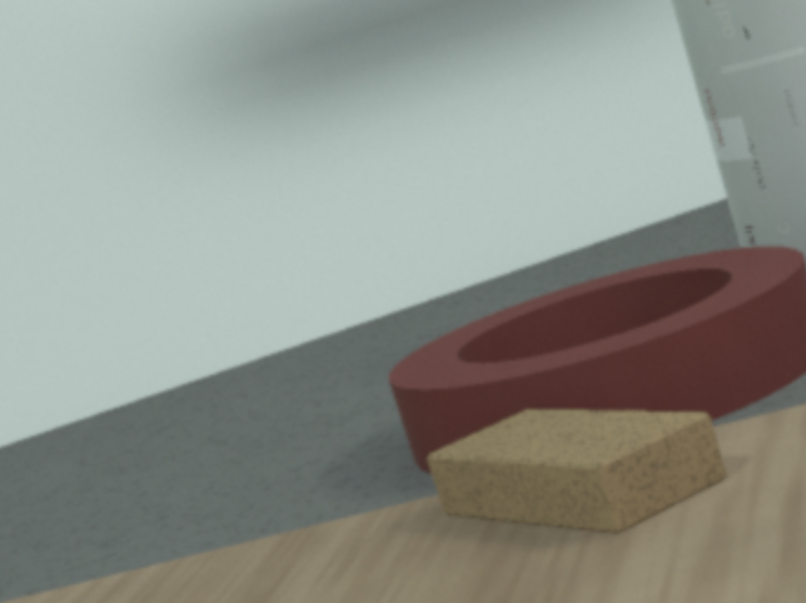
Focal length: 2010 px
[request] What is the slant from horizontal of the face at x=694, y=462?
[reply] 90 deg
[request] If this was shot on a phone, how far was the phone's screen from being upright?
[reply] 8 deg
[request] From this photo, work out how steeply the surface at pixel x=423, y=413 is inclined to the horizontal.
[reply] 89 deg
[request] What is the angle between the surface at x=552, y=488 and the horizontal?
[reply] 90 deg
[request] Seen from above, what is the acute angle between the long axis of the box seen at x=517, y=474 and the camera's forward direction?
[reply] 30 deg
